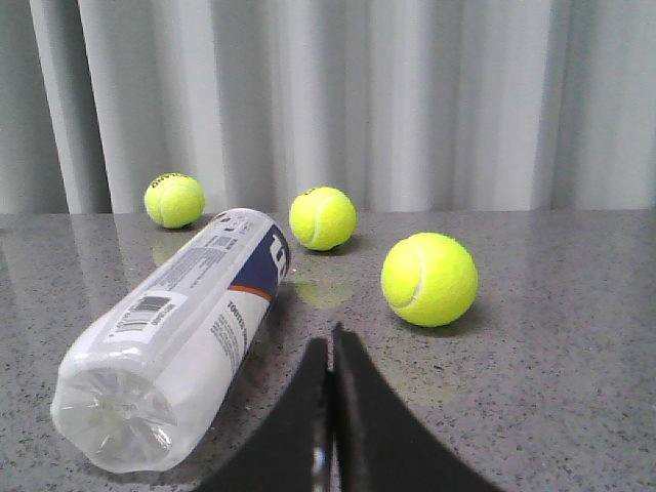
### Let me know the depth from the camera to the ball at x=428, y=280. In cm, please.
33.3 centimetres

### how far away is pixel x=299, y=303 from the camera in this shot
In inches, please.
15.9 inches

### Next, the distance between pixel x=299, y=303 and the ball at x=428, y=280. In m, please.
0.117 metres

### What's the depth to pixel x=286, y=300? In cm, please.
40.9 centimetres

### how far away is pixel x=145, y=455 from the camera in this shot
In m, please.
0.230 metres

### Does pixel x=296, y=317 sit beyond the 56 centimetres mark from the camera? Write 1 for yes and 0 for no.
0

